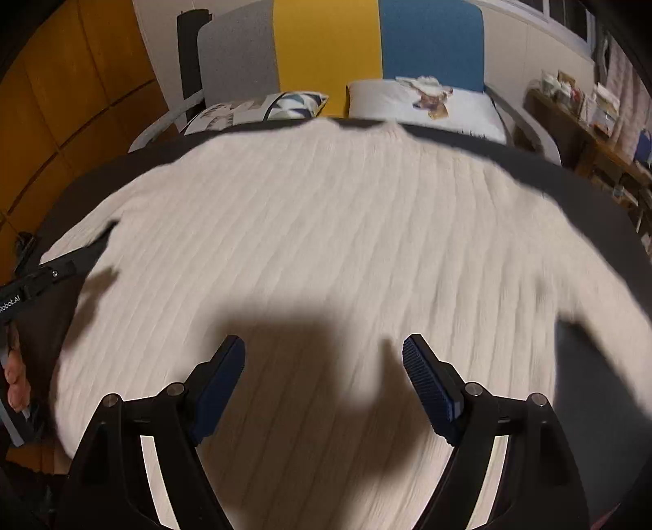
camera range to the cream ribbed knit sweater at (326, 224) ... 20.5 cm
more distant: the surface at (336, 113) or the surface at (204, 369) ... the surface at (336, 113)
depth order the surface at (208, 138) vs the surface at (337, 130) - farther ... the surface at (208, 138)
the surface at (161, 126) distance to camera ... 65.4 cm
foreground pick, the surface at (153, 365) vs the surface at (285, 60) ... the surface at (153, 365)
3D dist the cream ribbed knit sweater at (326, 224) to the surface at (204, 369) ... 15.2 cm
